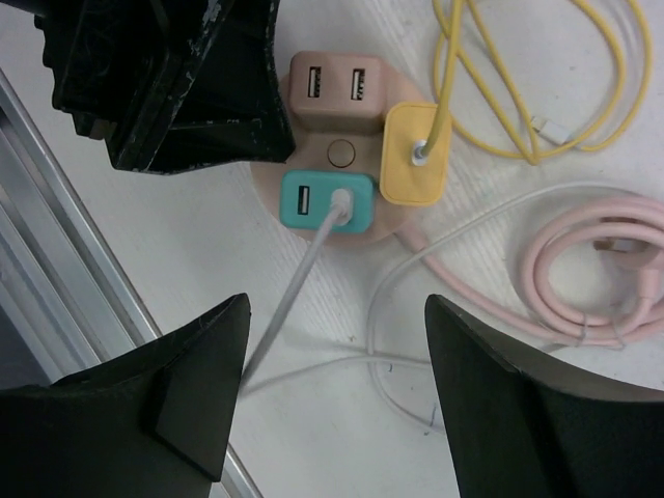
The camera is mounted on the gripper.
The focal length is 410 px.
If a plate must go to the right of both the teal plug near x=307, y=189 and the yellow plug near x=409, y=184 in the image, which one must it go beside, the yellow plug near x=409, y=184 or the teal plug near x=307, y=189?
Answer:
the yellow plug
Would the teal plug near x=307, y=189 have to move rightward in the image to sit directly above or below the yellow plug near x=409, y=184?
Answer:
yes
